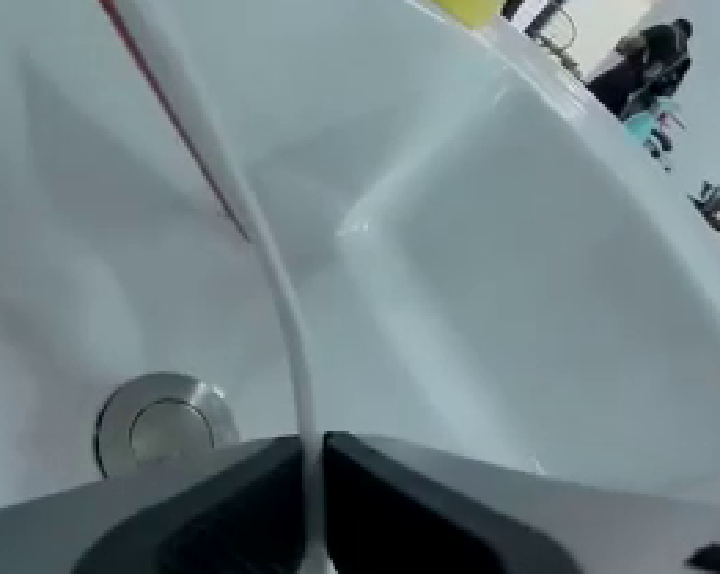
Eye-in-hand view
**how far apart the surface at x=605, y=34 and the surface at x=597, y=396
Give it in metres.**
4.933 m

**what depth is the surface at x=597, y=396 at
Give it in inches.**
8.6 in

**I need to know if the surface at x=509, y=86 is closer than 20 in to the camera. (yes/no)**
yes

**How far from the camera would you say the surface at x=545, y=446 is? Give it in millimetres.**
236 mm

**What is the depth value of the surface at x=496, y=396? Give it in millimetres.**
245 mm

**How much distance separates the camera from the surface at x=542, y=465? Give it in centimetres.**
23.8 cm

